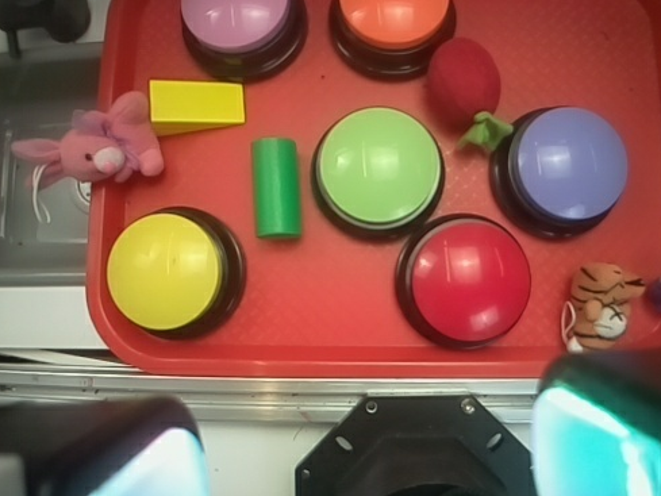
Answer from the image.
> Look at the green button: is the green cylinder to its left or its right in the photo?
Left
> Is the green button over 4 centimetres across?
Yes
